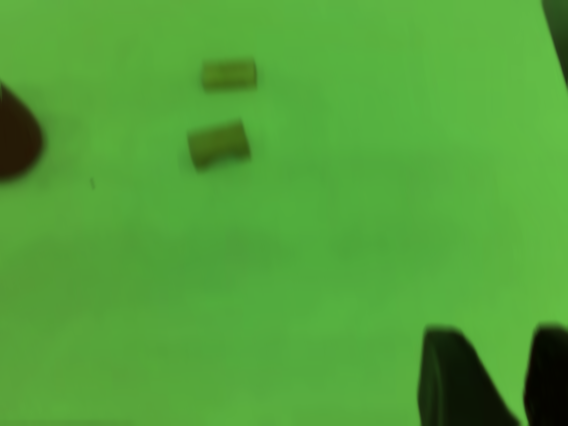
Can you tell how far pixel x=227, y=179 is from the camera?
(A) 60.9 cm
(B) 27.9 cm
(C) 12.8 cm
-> A
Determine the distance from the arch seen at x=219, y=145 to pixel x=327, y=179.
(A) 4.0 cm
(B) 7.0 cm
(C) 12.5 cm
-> C
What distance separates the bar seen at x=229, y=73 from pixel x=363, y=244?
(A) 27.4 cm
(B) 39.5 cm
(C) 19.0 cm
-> A
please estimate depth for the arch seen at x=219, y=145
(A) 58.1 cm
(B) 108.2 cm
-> A
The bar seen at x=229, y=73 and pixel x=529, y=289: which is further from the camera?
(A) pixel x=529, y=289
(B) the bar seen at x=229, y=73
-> B
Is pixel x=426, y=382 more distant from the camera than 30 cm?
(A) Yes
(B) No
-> B
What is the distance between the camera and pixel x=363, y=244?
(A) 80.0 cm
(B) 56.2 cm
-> B
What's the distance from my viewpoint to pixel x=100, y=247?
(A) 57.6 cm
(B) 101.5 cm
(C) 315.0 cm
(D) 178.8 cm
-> A
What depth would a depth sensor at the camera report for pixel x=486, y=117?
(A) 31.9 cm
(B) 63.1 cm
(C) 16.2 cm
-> B
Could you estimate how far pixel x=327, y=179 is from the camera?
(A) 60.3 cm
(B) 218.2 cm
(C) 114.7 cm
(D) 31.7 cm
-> A
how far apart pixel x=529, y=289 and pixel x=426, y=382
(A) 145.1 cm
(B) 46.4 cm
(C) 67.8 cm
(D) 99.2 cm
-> B
